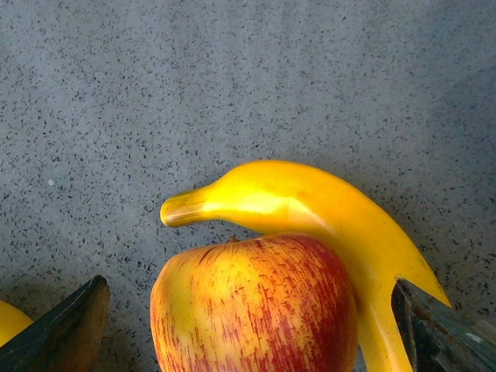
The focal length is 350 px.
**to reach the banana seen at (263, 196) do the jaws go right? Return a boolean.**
True

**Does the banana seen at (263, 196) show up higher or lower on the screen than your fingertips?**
The banana seen at (263, 196) is higher in the frame.

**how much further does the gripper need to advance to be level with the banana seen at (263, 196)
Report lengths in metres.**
I'd say 0.066 metres.

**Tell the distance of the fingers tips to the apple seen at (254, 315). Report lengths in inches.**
It measures 0.3 inches.

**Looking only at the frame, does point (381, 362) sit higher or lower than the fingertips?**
In the frame, point (381, 362) appears lower than the fingertips.

